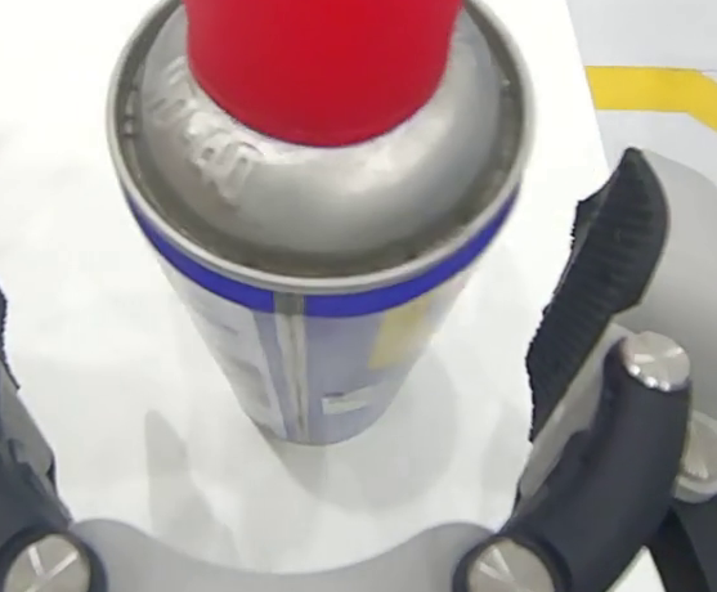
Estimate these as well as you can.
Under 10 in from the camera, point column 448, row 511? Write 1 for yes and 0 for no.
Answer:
1
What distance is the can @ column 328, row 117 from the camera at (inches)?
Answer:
2.6 in.
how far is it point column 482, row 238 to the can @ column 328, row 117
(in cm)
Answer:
2.8 cm.
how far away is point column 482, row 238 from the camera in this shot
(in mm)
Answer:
82 mm.
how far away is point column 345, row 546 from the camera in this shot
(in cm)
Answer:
21.3 cm.
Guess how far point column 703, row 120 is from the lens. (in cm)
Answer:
98.6 cm.
